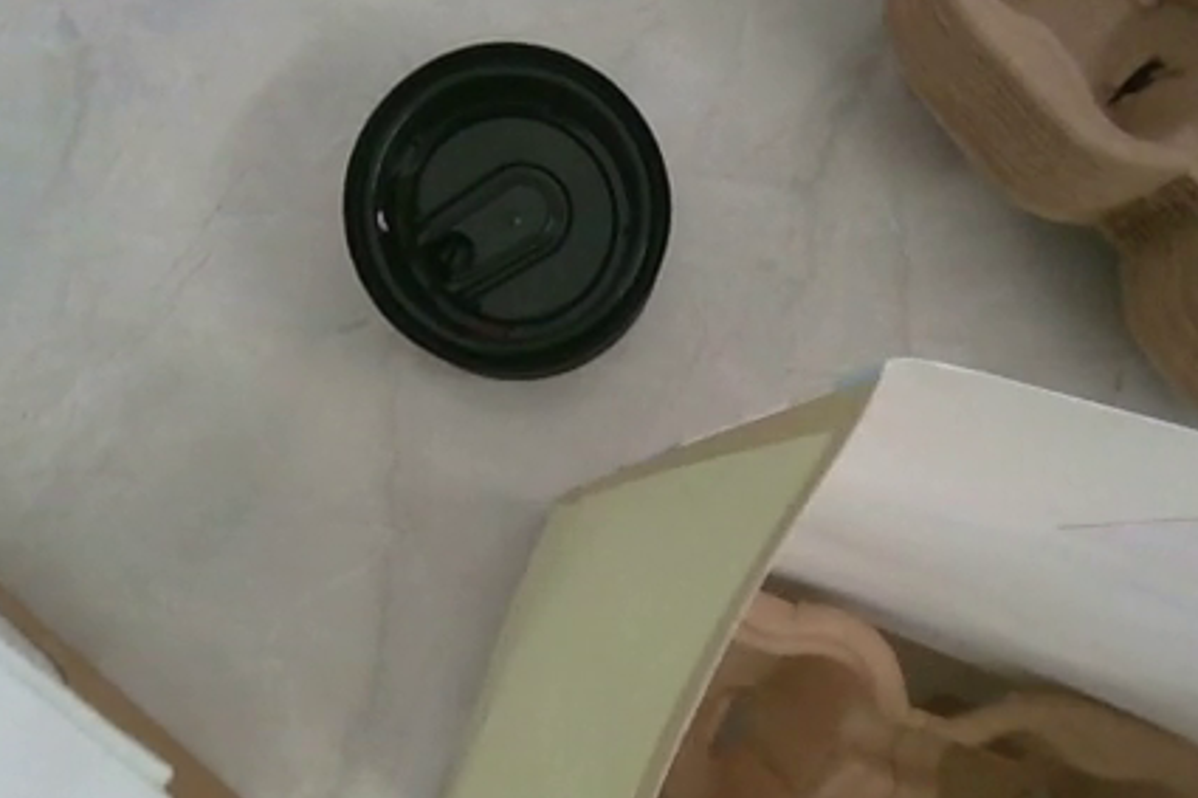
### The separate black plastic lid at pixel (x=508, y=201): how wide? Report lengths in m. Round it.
approx. 0.09m

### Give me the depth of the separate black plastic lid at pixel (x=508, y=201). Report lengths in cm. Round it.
approx. 32cm

